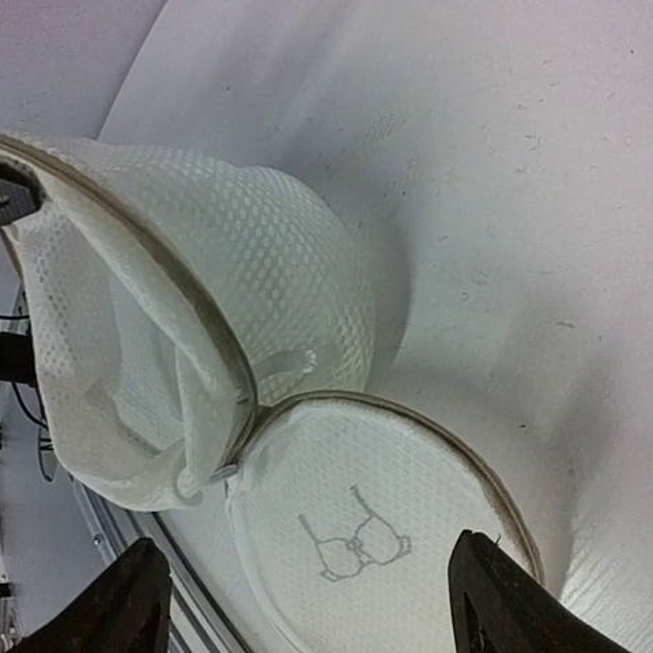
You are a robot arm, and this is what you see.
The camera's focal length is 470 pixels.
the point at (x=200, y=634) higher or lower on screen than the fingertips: lower
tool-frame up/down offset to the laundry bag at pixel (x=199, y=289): up by 3 cm
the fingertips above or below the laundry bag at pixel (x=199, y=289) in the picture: below
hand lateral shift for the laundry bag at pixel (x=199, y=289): left by 4 cm
